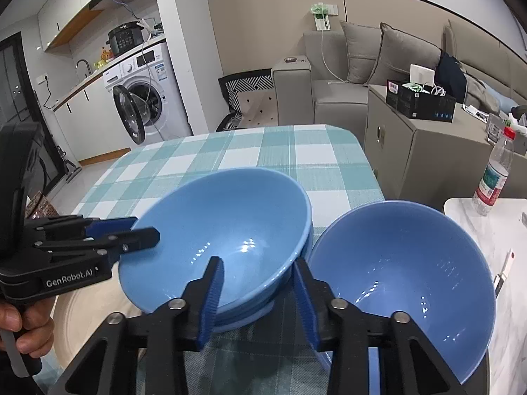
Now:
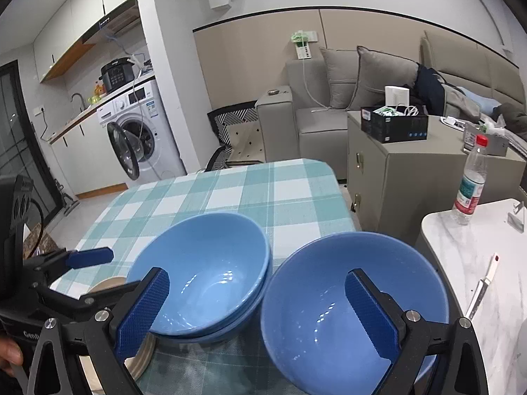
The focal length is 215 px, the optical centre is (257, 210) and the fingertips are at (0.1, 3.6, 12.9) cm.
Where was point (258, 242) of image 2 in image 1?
[293, 203]
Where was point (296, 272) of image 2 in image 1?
[340, 242]
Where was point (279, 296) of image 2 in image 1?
[322, 269]
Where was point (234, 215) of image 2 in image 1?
[266, 171]
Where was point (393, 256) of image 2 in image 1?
[441, 233]
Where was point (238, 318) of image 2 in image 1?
[271, 295]
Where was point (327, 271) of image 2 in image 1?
[373, 244]
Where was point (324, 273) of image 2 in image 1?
[369, 245]
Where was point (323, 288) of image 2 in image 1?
[368, 263]
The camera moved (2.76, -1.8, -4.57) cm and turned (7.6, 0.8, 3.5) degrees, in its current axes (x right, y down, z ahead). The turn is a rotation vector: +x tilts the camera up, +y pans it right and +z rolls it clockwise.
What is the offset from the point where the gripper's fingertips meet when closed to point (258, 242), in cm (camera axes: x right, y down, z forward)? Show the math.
Match in image 1: (293, 203)
Lens distortion: small
With the camera's turn undone = (293, 203) rotated by (-7.6, -0.8, -3.5) degrees = (290, 229)
Disparity in x = 290 - 258 = 32 px
Pixels from centre = 290 - 257 = 33 px
Depth = (focal length * move right - pixels from centre * move ahead) / disparity = (215 * 2.76 - 33 * (-4.57)) / 32 = (593.4 - (-150.81)) / 32 = 744.21 / 32 = 23.3 cm
Right of the camera = (x - centre x) * depth / focal length = (258 - 257) * 23.3 / 215 = 0.1 cm
Down from the camera = (y - centre y) * depth / focal length = (242 - 210) * 23.3 / 215 = 3.5 cm
Offset = (right, down, depth) - fingertips = (0.1, 3.5, 23.3) - (0.1, 3.6, 12.9) = (0.0, -0.1, 10.4) cm
Would closing now pinch that exact spot? no
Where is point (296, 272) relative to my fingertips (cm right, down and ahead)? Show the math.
Match in image 1: (340, 242)
Lens distortion: small
With the camera's turn undone = (340, 242) rotated by (-7.6, -0.8, -3.5) degrees = (342, 266)
Disparity in x = 342 - 296 = 46 px
Pixels from centre = 342 - 257 = 85 px
Depth = (focal length * move right - pixels from centre * move ahead) / disparity = (215 * 2.76 - 85 * (-4.57)) / 46 = (593.4 - (-388.45)) / 46 = 981.85 / 46 = 21.3 cm
Right of the camera: about 4.0 cm
Down from the camera: about 6.4 cm
Offset = (right, down, depth) - fingertips = (4.0, 6.4, 21.3) - (0.1, 3.6, 12.9) = (3.9, 2.8, 8.4) cm
Would closing now pinch that exact spot? no
